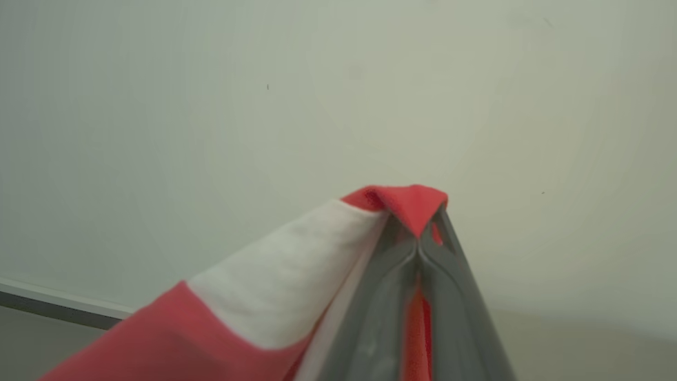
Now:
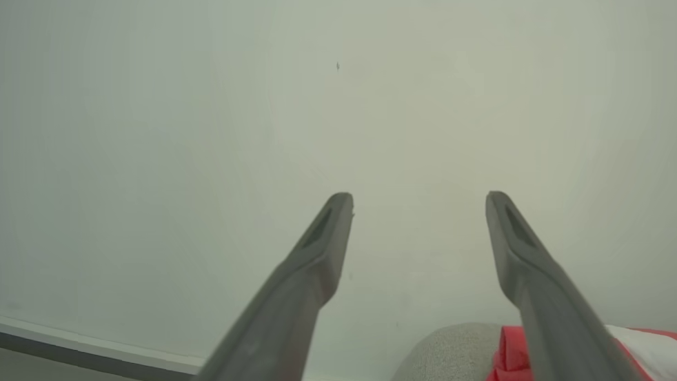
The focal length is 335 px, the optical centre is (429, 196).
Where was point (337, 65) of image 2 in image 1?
[287, 90]
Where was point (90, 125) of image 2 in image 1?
[79, 110]
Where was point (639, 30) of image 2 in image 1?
[515, 94]
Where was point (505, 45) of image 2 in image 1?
[416, 93]
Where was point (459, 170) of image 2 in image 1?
[375, 180]
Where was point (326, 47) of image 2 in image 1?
[279, 76]
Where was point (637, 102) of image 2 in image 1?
[510, 145]
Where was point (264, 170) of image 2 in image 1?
[221, 163]
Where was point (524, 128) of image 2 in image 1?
[427, 154]
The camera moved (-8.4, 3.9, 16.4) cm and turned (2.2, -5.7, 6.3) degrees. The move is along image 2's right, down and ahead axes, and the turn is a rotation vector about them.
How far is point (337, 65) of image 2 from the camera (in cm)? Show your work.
In image 1: (287, 90)
Lens distortion: small
With the camera's turn undone = (287, 90) rotated by (-2.2, 5.7, -6.3) degrees = (317, 121)
Parallax in y = 121 - 65 = 56 px
Pixels from centre = 121 - 196 = -75 px
Depth = (focal length × move down - pixels from centre × move ahead) / parallax = (335 × 3.9 - (-75) × 16.4) / 56 = (1306.5 - (-1230)) / 56 = 2536.5 / 56 = 45.3 cm
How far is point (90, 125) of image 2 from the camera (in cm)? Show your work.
In image 1: (79, 110)
Lens distortion: too large to triangulate
Depth by eye ≈ 45.9 cm
